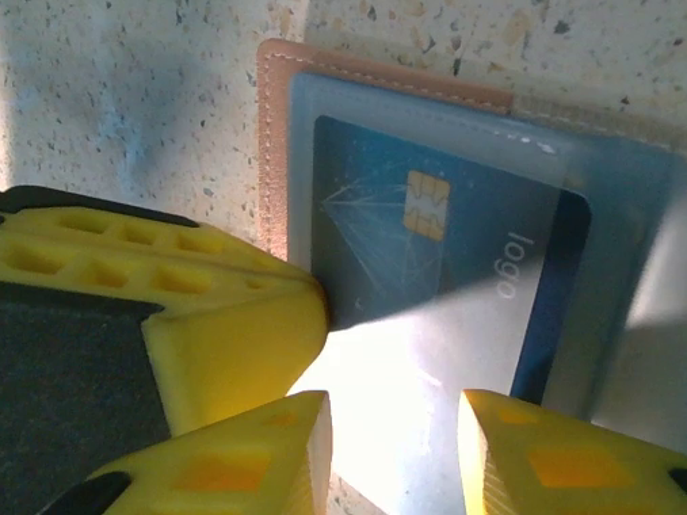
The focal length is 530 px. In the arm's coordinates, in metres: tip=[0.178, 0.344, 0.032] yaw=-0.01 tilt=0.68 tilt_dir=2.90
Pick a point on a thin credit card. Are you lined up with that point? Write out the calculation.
Thin credit card: pixel (441, 274)
Going straight down, the gripper lands at: (433, 383)
Error right in the image ≈ 0.001 m
Error up in the image ≈ 0.023 m
Image right, in the arm's axes = (cos(yaw), sin(yaw)) = (cos(-0.01), sin(-0.01)) = (1.000, -0.010)
Image up, in the arm's axes = (-sin(yaw), cos(yaw)) = (0.010, 1.000)
Move = error right * image right + error up * image up = 0.001 * (1.000, -0.010) + 0.023 * (0.010, 1.000) = (0.001, 0.023) m
Target = tip + move = (0.178, 0.344) + (0.001, 0.023) = (0.179, 0.367) m
Length of the move = sqrt(0.001^2 + 0.023^2) = 0.023 m
Lined up (within 0.02 m)? 0.023 >= 0.02, so no
